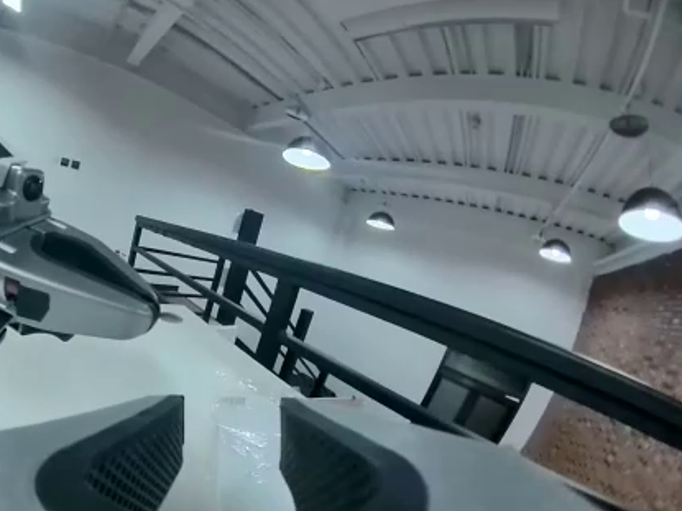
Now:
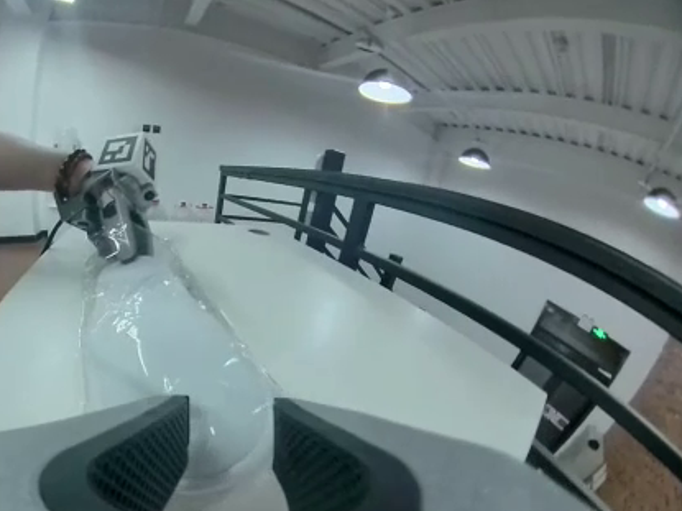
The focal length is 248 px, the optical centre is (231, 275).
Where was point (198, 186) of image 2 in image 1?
[112, 232]
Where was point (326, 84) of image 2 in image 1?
[251, 146]
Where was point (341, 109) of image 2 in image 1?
[261, 171]
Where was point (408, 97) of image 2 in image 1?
[326, 165]
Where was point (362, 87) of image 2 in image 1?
[285, 153]
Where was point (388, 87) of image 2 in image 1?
[309, 155]
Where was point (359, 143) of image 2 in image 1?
[274, 204]
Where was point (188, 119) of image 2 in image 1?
[110, 159]
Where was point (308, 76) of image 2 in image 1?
[235, 135]
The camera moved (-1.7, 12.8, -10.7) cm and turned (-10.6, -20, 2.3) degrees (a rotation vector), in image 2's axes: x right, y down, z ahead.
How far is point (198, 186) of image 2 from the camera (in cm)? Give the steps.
In image 1: (112, 232)
Lens distortion: too large to triangulate
Estimated depth ≈ 327.9 cm
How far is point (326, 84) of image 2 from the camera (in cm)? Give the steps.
In image 1: (251, 146)
Lens distortion: too large to triangulate
Estimated depth ≈ 314.9 cm
